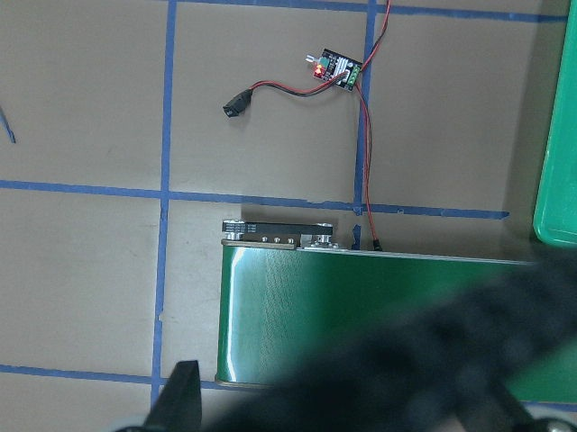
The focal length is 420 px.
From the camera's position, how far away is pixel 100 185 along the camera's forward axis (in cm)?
52.0

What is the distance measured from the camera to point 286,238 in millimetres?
469

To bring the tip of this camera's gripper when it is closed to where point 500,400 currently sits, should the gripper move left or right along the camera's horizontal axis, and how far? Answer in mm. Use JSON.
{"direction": "right", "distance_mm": 45}

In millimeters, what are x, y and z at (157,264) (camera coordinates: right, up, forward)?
(-167, -58, 524)

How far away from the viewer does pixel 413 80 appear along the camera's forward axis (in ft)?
1.653

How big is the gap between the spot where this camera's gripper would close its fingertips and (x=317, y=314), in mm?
290

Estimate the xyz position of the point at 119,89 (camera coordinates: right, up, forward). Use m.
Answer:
(-0.210, 0.157, 0.512)

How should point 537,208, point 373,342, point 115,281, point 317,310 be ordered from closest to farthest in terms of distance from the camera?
point 373,342 → point 317,310 → point 537,208 → point 115,281

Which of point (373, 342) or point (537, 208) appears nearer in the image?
point (373, 342)

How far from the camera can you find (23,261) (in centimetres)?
52.7

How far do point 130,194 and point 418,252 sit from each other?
0.364m

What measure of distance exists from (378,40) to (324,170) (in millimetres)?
169

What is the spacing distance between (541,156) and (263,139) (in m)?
0.337

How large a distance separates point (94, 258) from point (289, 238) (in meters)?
0.257

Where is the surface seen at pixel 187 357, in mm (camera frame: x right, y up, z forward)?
(-130, -178, 529)

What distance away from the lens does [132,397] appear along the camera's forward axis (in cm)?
53.4

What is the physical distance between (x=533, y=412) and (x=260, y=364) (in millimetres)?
356

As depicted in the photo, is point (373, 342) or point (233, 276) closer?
point (373, 342)

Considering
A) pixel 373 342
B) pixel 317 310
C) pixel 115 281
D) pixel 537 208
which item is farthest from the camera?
pixel 115 281

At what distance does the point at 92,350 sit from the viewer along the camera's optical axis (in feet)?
1.745

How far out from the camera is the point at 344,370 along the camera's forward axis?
0.175 metres

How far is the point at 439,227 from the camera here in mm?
513

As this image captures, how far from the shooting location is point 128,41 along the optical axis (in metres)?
0.509

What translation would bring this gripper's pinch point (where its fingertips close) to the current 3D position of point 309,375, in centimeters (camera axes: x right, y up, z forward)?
(-0.5, -0.9, 1.5)

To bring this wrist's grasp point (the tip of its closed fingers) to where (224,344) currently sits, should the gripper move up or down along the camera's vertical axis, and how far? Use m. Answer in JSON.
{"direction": "down", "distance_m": 0.079}

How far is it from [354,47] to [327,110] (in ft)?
0.267

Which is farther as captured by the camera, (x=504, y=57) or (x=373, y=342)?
(x=504, y=57)
